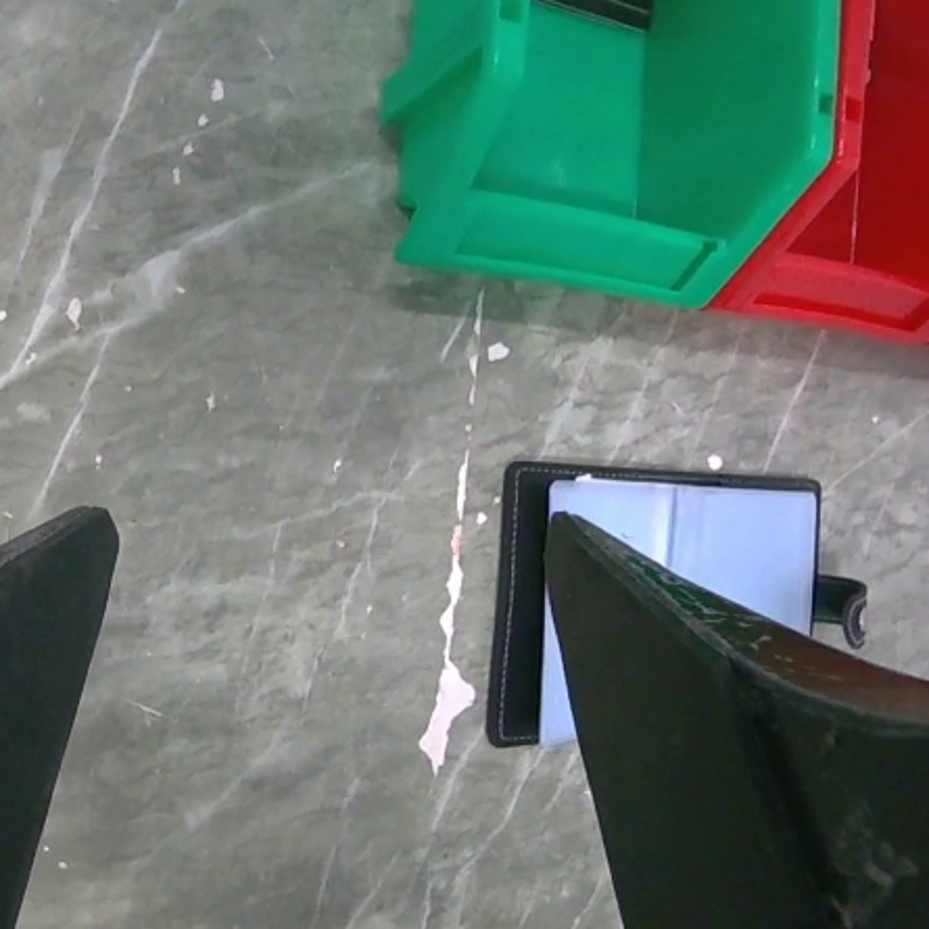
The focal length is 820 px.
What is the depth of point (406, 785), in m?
0.287
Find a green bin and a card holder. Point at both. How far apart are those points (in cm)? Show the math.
Green bin: pixel (585, 151), depth ≈ 30.6 cm
Card holder: pixel (520, 589), depth ≈ 29.6 cm
Offset across the image ≈ 16.5 cm
Depth offset = 30.6 - 29.6 = 1.0 cm
Distance = √(offset across the image² + depth offset²) = √(16.5² + 1.0²) = 16.5 cm
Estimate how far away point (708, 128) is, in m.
0.286
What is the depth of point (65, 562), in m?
0.131
